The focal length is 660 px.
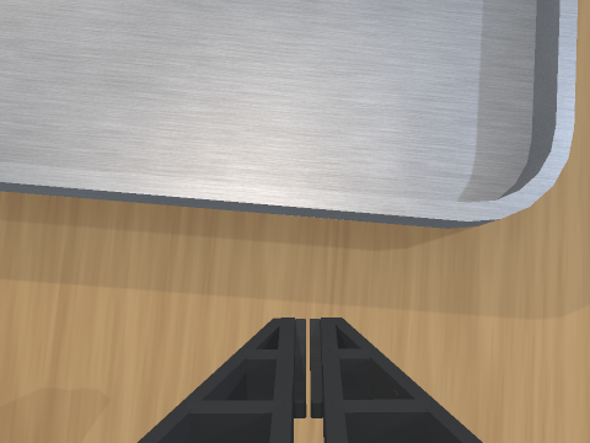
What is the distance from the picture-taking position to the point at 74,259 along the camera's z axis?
19.4 centimetres

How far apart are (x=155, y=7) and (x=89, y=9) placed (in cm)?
2.0

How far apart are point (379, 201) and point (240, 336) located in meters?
0.057

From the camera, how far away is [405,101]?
201mm

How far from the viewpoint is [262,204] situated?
18.0cm

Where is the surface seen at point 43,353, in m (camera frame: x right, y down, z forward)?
(-0.073, 0.038, 0.191)

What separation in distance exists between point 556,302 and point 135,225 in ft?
0.425

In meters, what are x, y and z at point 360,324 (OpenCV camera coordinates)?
(0.020, 0.031, 0.196)

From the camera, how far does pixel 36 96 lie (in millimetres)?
196

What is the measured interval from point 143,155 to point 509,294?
0.118m

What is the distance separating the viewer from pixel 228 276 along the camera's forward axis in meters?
0.196

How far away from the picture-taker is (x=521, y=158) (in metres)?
0.201

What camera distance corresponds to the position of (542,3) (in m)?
0.202

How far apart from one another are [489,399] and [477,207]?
2.34 inches

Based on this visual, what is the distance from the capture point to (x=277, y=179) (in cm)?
19.7

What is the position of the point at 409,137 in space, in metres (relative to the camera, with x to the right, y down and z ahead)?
(0.035, -0.026, 0.200)

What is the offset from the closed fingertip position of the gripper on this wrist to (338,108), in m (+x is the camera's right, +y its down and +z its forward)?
(0.010, -0.058, 0.052)

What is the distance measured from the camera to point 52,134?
0.195 meters
